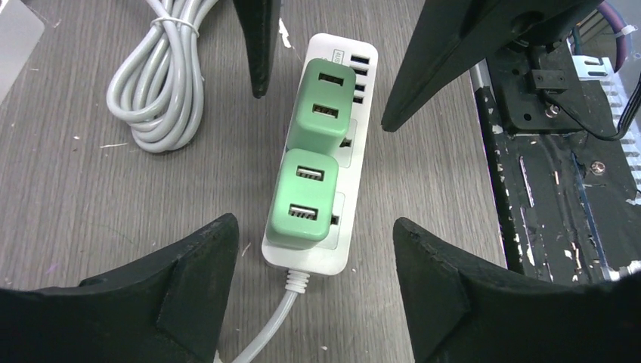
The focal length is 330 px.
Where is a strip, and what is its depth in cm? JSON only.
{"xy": [317, 256], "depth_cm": 17.9}
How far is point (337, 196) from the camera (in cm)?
19.1
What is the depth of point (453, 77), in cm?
12.8
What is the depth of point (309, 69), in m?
0.16
